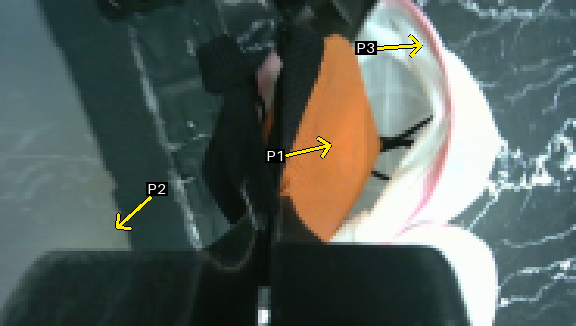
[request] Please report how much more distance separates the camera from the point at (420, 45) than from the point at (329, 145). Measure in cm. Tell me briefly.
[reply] About 2.8 cm.
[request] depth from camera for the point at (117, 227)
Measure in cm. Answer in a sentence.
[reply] It's about 24.6 cm away.
